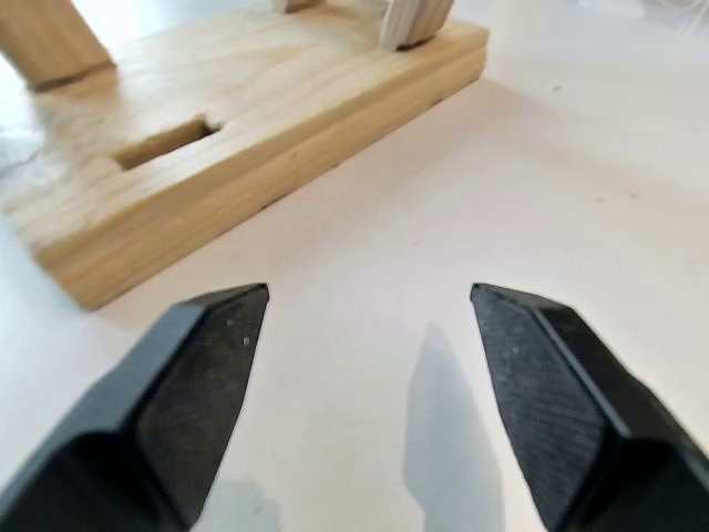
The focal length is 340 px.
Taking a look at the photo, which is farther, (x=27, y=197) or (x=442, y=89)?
(x=442, y=89)

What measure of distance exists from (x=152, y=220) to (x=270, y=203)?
4.6 centimetres

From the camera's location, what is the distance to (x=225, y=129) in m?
0.127

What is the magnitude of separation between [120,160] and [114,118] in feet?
0.083

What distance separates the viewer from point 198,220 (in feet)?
0.398

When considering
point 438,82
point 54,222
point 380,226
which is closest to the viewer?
point 54,222

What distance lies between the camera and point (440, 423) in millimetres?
89

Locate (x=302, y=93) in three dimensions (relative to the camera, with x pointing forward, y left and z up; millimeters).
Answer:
(144, 24, 81)

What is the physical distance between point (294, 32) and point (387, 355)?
182mm

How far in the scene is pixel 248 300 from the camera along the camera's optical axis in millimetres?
86

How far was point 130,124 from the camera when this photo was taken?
127 millimetres

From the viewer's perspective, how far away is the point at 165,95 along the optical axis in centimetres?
14.0

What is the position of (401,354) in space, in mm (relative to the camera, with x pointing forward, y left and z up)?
(102, -13, -22)

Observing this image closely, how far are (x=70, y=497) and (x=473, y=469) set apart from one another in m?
0.079

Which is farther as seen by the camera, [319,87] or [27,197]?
[319,87]

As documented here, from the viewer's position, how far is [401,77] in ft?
0.517

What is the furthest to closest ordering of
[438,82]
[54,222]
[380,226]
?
[438,82] > [380,226] > [54,222]

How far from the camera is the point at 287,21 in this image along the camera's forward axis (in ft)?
0.632

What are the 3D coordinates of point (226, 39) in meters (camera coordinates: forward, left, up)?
(0.177, 0.070, 0.128)

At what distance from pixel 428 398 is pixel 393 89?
0.138 m

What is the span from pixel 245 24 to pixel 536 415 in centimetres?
23.3

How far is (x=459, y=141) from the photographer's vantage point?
0.164 m
